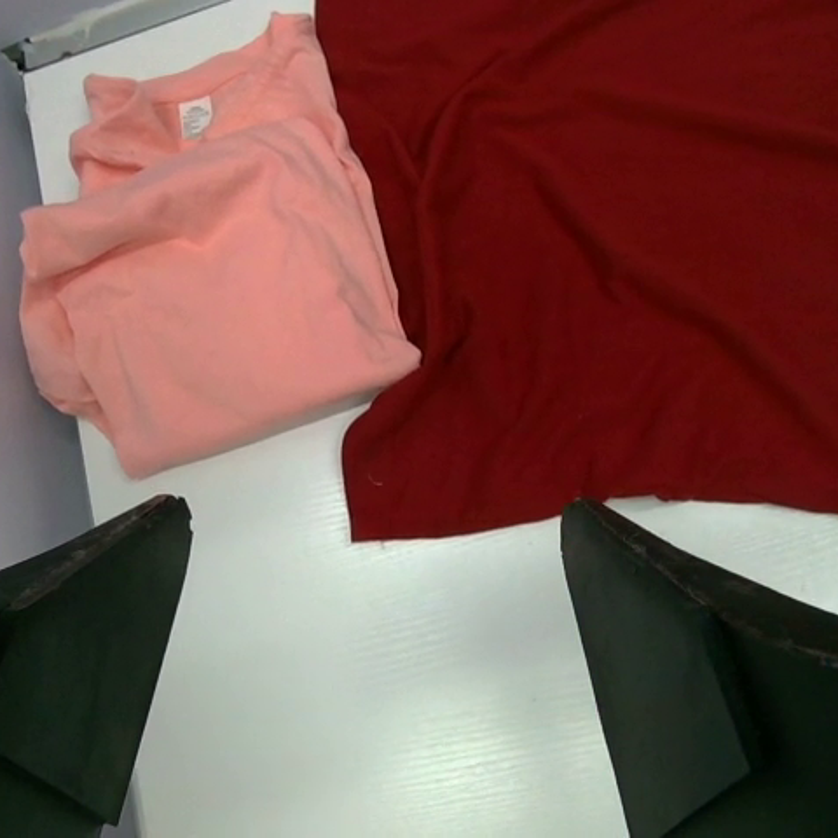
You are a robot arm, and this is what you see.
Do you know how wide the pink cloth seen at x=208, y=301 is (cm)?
Maybe 24.5 cm.
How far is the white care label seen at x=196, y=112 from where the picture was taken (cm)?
The camera is 49.8 cm from the white care label seen at x=196, y=112.
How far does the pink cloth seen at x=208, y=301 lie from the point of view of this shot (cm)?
Around 43.8 cm.
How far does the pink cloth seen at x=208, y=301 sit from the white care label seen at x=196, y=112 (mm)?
It's about 164 mm.
